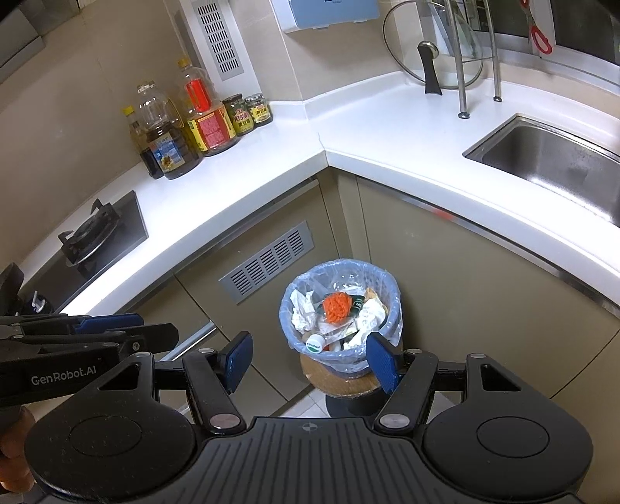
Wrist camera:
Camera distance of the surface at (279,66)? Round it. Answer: 0.62 meters
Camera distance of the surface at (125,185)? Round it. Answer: 0.80 meters
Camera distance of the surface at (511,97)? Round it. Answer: 0.52 meters
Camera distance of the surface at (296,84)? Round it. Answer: 0.63 meters
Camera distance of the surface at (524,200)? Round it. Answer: 0.29 meters
